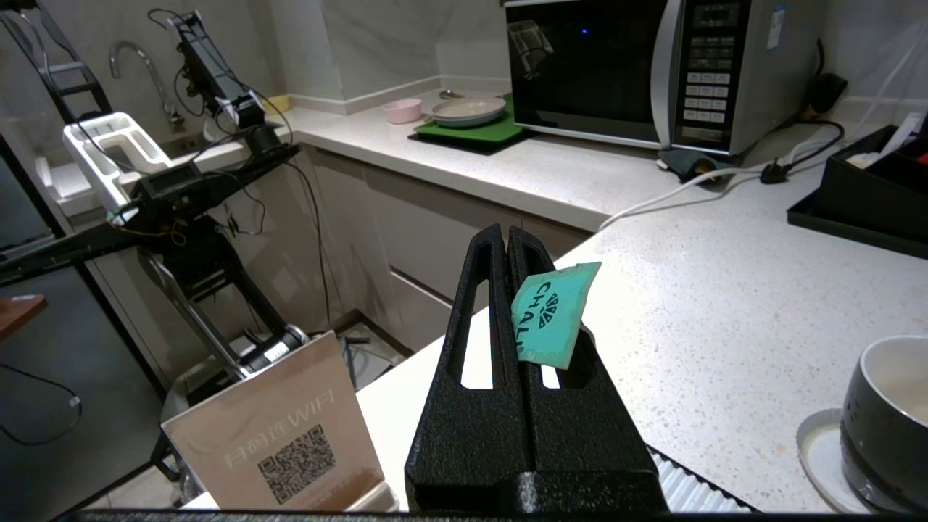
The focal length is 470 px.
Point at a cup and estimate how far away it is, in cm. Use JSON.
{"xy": [888, 420], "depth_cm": 27.1}
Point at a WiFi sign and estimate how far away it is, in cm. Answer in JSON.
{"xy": [275, 428], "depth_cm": 27.8}
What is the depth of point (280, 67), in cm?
175.9
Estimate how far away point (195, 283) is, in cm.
108.6
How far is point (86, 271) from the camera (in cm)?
124.4
